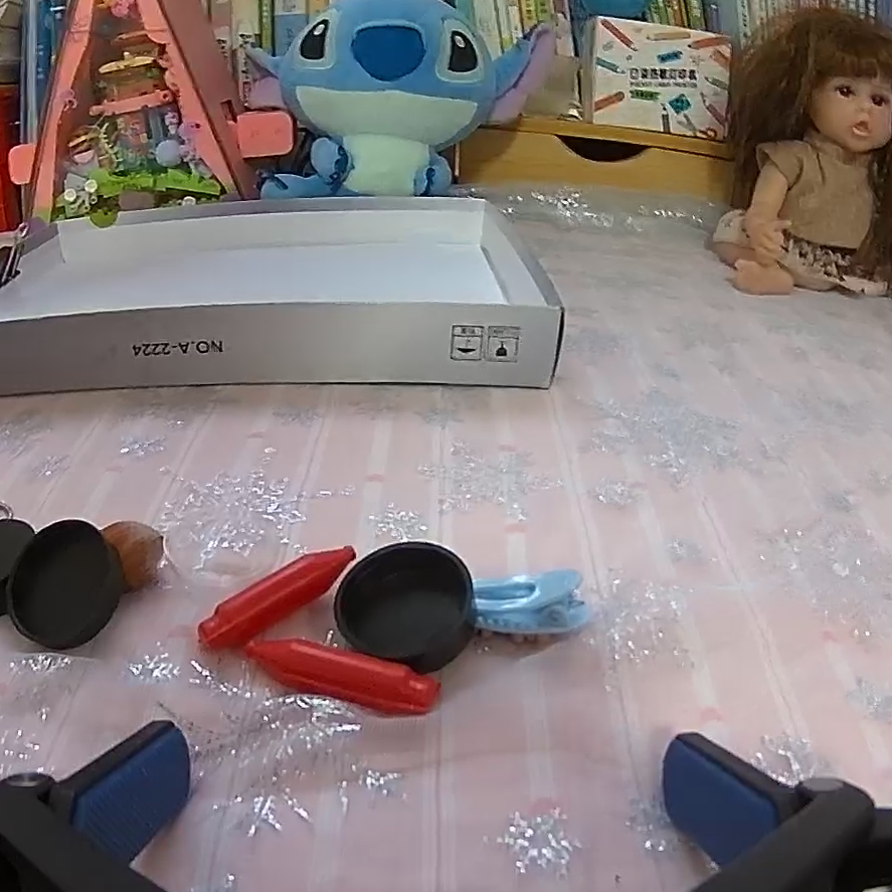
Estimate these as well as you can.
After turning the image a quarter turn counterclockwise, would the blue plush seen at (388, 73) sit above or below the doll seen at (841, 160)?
below

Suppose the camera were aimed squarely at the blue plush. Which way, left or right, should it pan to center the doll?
right

